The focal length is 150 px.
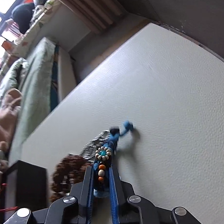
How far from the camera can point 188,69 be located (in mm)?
151

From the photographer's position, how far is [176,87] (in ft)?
0.500

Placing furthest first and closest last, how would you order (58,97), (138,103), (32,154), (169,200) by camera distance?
(58,97) → (32,154) → (138,103) → (169,200)

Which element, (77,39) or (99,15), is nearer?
(99,15)

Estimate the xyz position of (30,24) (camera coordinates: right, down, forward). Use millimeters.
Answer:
(-943, -1102, 1387)

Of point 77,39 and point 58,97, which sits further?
point 77,39

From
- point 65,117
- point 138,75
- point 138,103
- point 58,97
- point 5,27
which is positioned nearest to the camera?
point 138,103

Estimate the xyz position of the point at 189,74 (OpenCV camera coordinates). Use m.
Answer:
(0.086, -0.044, 0.147)

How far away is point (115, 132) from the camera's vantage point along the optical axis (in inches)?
6.38

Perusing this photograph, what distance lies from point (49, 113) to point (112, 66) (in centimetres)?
42.5

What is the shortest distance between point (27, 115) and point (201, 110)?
0.522 metres

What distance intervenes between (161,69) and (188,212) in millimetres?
161

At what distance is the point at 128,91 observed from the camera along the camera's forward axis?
0.196 metres

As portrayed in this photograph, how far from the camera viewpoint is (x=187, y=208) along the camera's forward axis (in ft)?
0.295

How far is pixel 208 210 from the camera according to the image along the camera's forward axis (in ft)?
0.256

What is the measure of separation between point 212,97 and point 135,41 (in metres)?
0.172

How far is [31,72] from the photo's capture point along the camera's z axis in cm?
78.0

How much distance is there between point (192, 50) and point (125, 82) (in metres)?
0.104

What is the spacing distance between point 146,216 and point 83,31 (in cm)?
177.2

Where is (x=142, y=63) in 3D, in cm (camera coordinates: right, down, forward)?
(4.4, -7.0, 20.4)

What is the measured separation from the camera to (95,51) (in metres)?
1.378

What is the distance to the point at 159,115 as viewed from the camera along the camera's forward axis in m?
0.151

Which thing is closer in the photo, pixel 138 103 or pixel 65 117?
pixel 138 103
